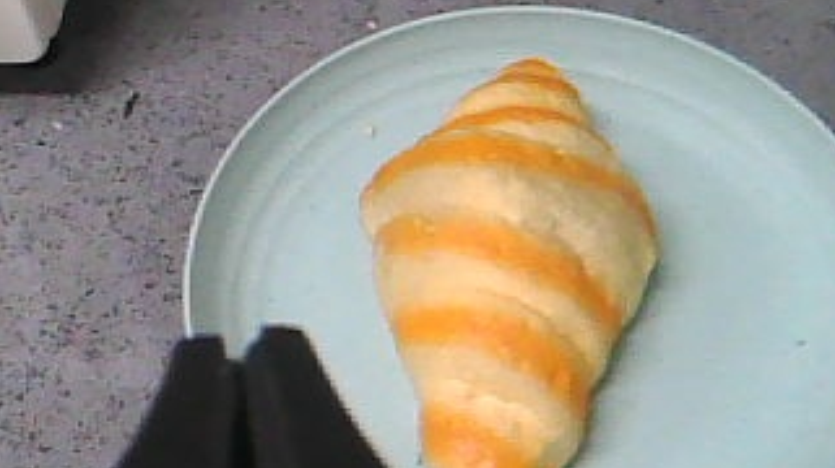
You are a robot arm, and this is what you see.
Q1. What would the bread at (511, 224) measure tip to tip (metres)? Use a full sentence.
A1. Tip to tip, the bread at (511, 224) measures about 0.113 m.

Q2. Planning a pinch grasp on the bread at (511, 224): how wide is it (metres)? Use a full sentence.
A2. Width-wise, the bread at (511, 224) comes in at 0.075 m.

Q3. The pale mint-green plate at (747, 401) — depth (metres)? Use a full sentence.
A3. The distance between the lens and the pale mint-green plate at (747, 401) is 0.352 m.

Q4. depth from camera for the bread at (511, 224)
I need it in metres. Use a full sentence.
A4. The depth of the bread at (511, 224) is 0.349 m.

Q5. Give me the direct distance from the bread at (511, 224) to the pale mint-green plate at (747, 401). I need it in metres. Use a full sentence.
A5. The vector from the bread at (511, 224) to the pale mint-green plate at (747, 401) has a length of 0.081 m.

